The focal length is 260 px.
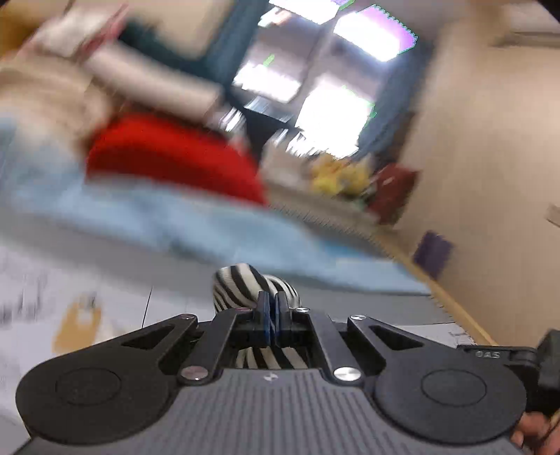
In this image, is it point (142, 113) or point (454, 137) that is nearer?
point (142, 113)

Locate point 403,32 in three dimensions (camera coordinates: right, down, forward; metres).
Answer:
(1.188, -1.865, 1.622)

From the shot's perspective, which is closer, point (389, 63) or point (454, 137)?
point (454, 137)

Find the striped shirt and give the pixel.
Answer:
(245, 284)

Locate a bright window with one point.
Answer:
[333, 88]

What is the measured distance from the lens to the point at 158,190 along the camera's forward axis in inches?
24.39

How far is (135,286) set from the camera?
1.396 feet

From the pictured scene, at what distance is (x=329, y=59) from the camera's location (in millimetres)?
1841

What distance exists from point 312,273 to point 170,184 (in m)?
0.447

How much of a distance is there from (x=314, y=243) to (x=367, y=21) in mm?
2295

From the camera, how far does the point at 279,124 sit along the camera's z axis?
2.713 ft

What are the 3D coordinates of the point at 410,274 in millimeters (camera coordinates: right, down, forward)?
(643, 184, 1103)

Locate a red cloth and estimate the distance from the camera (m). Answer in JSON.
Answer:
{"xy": [175, 158], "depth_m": 0.608}

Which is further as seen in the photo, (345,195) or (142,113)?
(345,195)

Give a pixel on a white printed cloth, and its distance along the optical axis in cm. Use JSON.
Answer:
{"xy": [88, 298], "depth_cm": 34.1}

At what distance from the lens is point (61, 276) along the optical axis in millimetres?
342

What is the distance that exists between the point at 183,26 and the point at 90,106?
0.678 meters

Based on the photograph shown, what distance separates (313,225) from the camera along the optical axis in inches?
48.43

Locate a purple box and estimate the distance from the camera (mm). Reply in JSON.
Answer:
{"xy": [434, 252], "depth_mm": 1268}

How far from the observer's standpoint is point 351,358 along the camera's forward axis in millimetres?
67

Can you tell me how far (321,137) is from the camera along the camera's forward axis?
207.6 centimetres

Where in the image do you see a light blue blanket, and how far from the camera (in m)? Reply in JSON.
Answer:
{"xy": [175, 224], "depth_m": 0.603}

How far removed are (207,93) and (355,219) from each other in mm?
1034
